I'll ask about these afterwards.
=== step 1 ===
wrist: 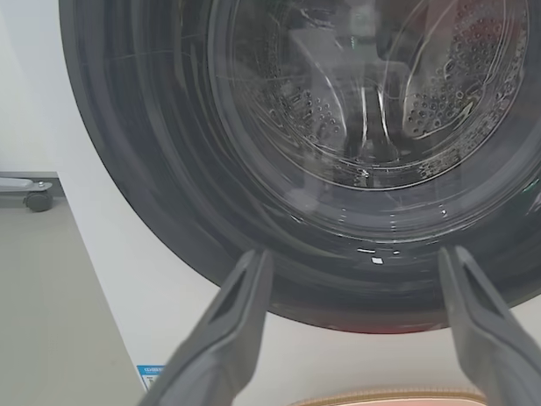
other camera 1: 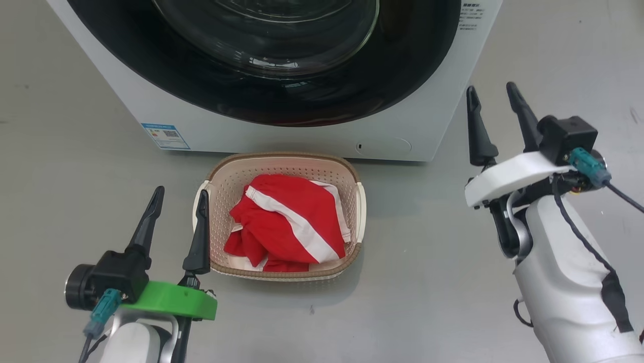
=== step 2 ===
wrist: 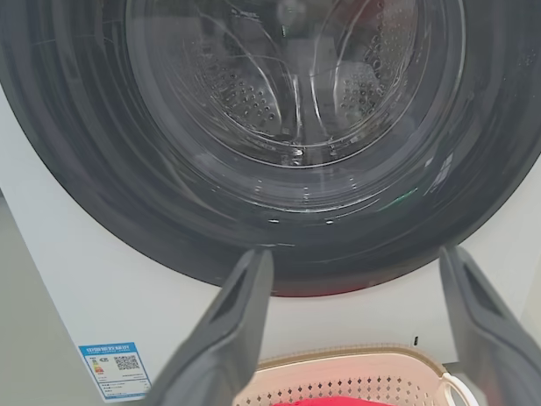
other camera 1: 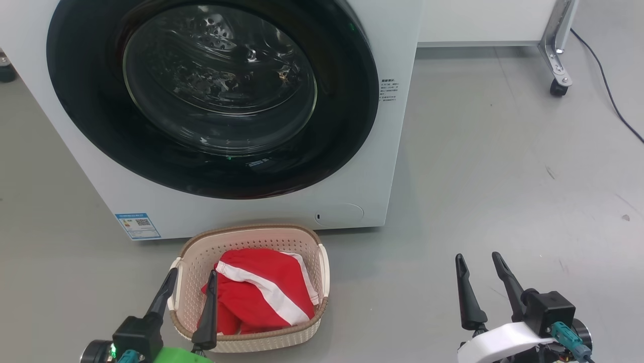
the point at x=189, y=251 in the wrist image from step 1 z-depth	370 millimetres
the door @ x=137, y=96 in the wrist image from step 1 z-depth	313 millimetres
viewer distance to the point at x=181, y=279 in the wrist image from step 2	463 millimetres
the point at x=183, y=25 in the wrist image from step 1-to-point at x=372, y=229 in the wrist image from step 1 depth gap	71 millimetres
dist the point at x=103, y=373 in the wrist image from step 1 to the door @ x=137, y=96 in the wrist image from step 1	472 millimetres
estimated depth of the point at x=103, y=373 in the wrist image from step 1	644 millimetres
